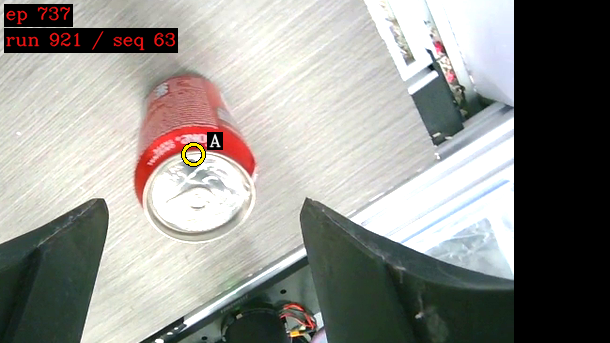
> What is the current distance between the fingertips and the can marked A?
3 cm
